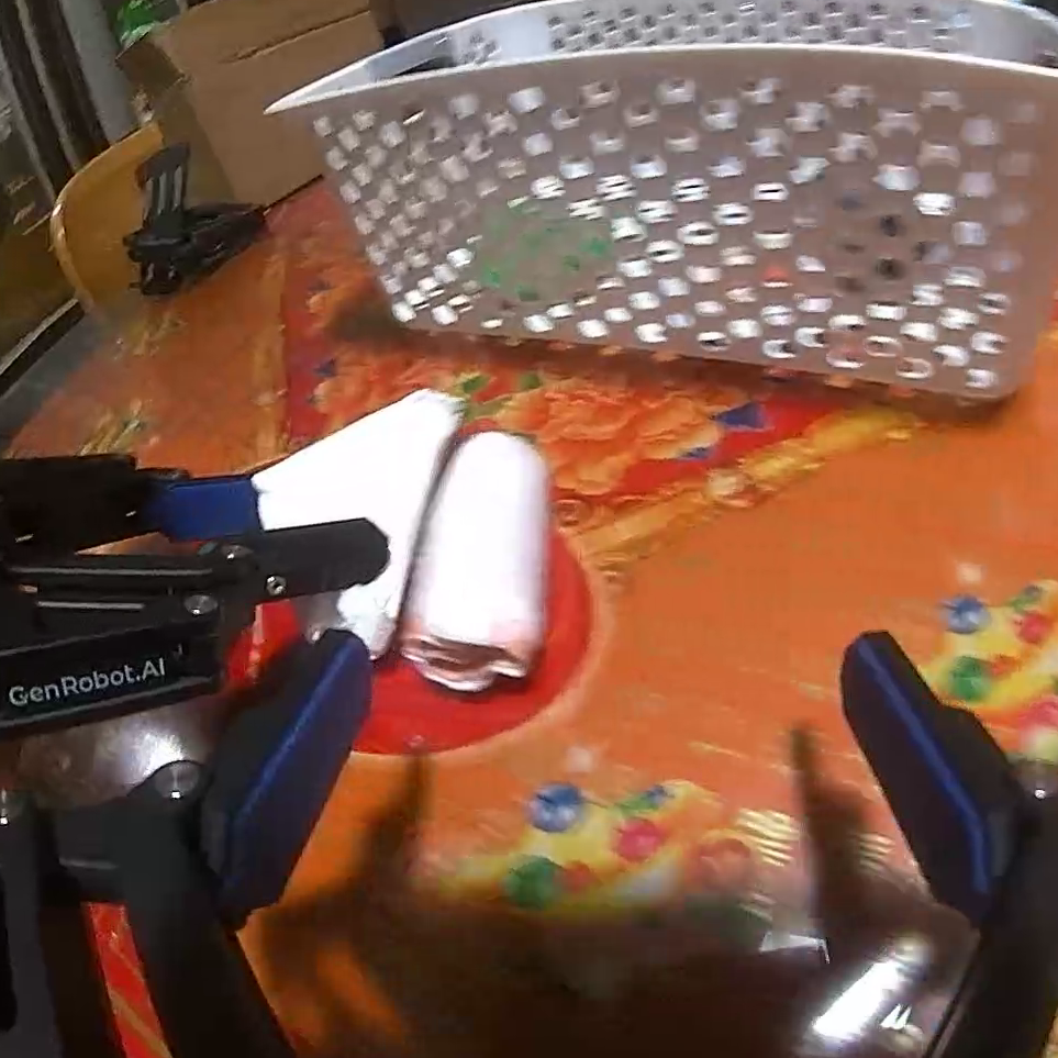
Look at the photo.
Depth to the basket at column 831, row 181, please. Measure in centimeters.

16.4

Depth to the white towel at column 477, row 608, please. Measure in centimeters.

15.7

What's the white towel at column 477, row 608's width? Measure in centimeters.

3.3

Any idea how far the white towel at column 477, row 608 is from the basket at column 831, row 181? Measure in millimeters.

143

